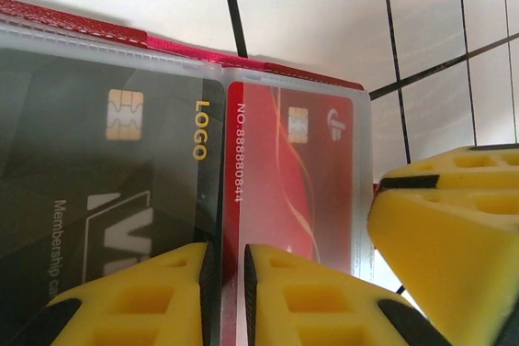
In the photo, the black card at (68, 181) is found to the left of the gripper.
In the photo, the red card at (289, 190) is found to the right of the gripper.
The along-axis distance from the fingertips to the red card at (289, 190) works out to 2 centimetres.
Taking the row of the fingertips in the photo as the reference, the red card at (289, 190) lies above it.
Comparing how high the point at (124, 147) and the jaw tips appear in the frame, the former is higher.
